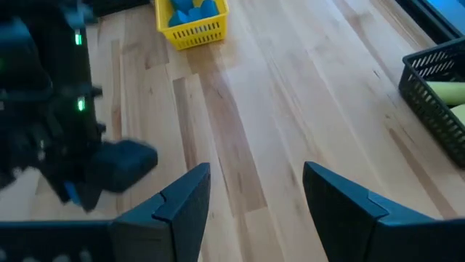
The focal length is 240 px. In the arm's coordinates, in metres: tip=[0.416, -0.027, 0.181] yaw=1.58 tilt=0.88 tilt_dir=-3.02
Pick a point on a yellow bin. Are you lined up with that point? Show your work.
Yellow bin: pixel (204, 31)
Where the gripper would land if lowered vertically: (269, 227)
Offset right in the picture ≈ -0.085 m
Offset up in the picture ≈ 0.293 m
Picture right, in the arm's axes = (cos(yaw), sin(yaw)) = (cos(1.58), sin(1.58)) = (-0.009, 1.000)
Picture up, in the arm's axes = (-sin(yaw), cos(yaw)) = (-1.000, -0.009)
Move = offset right × picture right + offset up × picture up = -0.085 × (-0.009, 1.000) + 0.293 × (-1.000, -0.009) = (-0.292, -0.088) m
Goal = tip + move = (0.416, -0.027) + (-0.292, -0.088) = (0.124, -0.115) m
Length of the move = √((-0.292)² + (-0.088)²) = 0.305 m
Lined up (within 0.02 m)? 0.305 ≥ 0.02, so no
